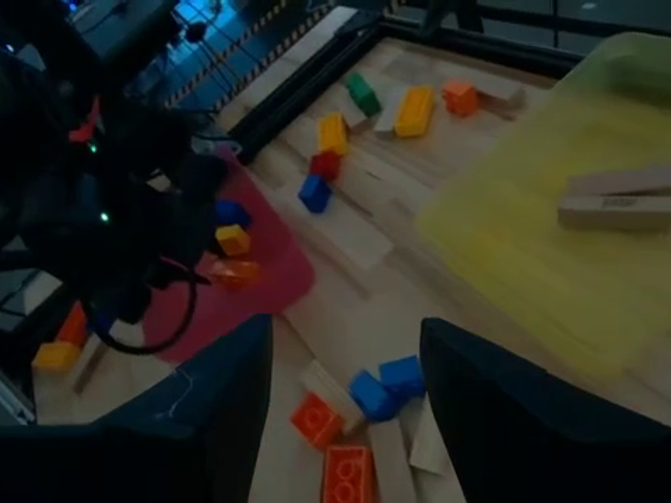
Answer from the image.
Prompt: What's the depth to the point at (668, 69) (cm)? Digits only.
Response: 39.7

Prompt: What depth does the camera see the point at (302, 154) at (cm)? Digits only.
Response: 62.7

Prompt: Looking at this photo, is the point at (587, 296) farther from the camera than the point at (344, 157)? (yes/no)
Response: no

